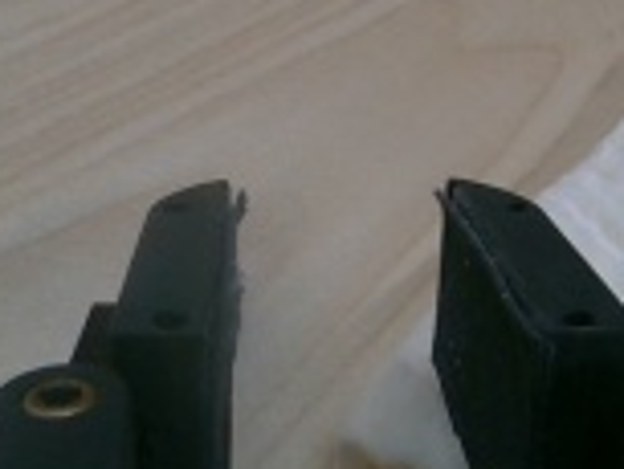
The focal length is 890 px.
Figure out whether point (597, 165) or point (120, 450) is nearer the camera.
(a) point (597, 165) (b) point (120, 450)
b

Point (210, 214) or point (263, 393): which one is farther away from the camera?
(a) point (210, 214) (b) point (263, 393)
b

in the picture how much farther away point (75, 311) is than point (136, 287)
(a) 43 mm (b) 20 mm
a

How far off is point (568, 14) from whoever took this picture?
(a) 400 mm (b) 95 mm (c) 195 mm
c

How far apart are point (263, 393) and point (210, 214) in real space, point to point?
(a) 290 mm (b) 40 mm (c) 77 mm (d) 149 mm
b

